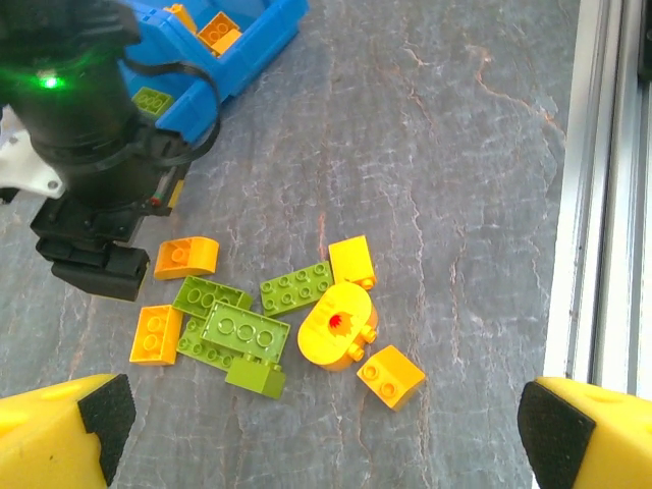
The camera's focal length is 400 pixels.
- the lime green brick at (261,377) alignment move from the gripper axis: 4.6cm to the left, 13.5cm down
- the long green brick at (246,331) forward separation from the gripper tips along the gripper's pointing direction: 18.3cm
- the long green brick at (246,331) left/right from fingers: 6.3cm to the left
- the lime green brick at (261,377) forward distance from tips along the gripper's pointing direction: 14.4cm
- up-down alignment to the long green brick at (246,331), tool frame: 12.5cm down
